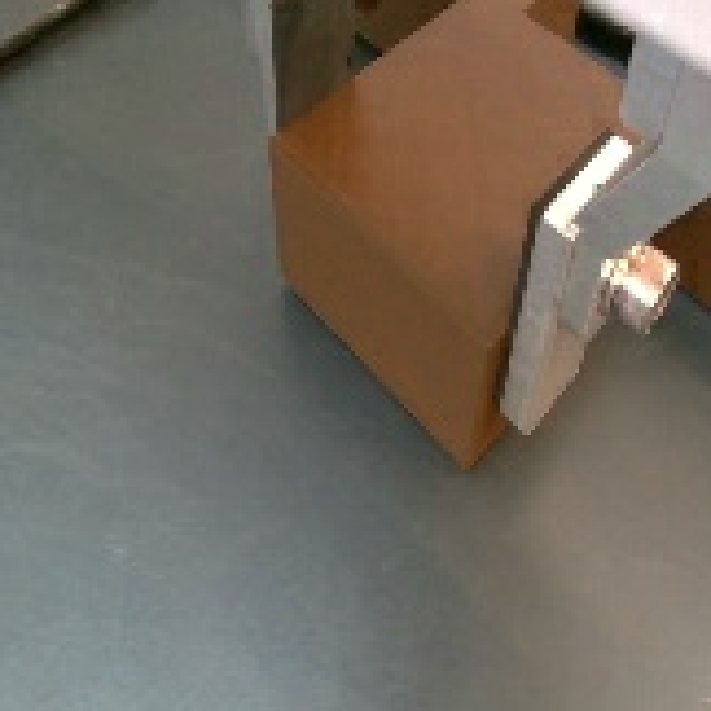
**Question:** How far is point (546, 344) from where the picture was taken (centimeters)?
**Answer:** 12.9 cm

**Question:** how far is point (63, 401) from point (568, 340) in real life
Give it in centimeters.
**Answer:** 10.9 cm

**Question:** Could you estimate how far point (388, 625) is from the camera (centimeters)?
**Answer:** 12.7 cm

